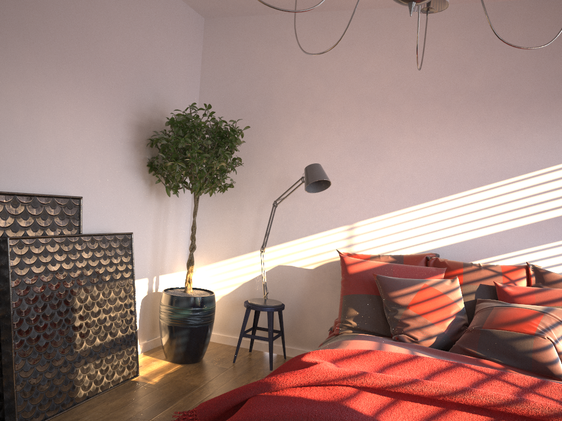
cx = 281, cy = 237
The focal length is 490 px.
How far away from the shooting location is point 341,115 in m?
3.99

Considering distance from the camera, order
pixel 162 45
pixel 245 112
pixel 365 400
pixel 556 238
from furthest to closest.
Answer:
pixel 245 112 → pixel 162 45 → pixel 556 238 → pixel 365 400

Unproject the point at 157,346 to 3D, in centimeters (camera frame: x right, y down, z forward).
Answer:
(-106, 93, 416)

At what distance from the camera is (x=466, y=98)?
366cm

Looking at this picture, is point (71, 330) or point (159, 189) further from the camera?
point (159, 189)

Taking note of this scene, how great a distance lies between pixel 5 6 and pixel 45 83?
0.43 meters

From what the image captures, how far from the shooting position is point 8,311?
2484 mm

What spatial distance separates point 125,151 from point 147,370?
161 centimetres

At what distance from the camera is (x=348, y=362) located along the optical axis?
2311 millimetres

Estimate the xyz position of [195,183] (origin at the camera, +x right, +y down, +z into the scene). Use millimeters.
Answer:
(-641, -405, 3652)

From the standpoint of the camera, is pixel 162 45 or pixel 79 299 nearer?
pixel 79 299

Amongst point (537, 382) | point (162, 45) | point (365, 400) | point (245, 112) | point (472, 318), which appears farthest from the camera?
point (245, 112)

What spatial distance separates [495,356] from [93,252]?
8.05 ft

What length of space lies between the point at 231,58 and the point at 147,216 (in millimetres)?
1605

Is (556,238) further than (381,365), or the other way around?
(556,238)

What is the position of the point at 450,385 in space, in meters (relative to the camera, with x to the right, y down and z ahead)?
(0.66, 0.57, 1.88)

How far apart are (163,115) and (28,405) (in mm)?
2353

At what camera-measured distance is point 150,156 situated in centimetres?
382

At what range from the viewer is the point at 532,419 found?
6.04ft

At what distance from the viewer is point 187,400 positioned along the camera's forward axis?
122 inches

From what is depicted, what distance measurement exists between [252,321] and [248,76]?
2.16 metres

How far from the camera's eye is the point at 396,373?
85.4 inches

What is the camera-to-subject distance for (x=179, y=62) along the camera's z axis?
4.07 m
